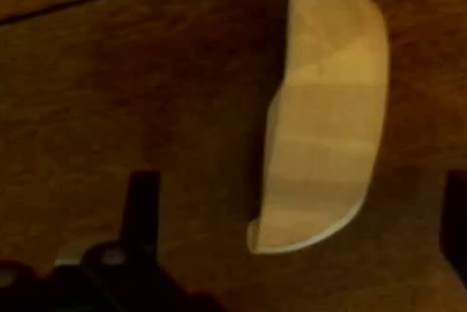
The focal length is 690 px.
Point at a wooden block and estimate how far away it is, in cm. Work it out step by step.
Position in the image: (329, 99)
Edge pixels: (268, 106), (384, 126)
Apparent span = √((384 − 268)² + (126 − 106)²) = 118 px
Physical span ≈ 2.5 cm
Depth = focal length × physical span ÷ apparent span = 690 × 2.5 ÷ 118 = 14.6 cm
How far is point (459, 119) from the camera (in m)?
0.17
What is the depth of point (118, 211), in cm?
18.7
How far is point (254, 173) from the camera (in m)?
0.18
